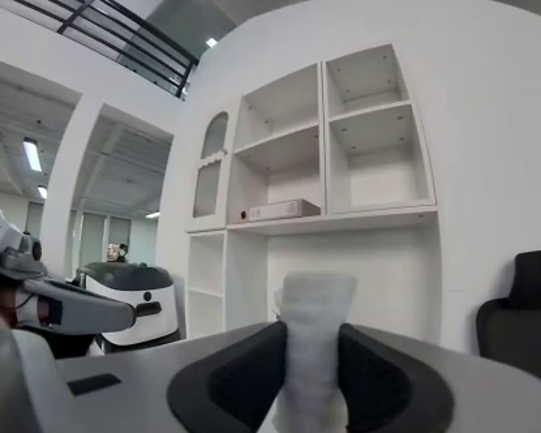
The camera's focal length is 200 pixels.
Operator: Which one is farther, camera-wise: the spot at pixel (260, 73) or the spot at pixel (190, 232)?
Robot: spot at pixel (260, 73)
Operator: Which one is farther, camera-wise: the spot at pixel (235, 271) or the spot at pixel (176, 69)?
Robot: spot at pixel (176, 69)
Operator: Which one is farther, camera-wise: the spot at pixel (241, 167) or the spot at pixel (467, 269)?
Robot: spot at pixel (241, 167)
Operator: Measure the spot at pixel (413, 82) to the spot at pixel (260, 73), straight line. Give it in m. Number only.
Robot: 1.080
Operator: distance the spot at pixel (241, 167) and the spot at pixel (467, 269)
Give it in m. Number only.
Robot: 0.967
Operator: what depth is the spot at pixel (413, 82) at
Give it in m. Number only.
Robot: 0.639
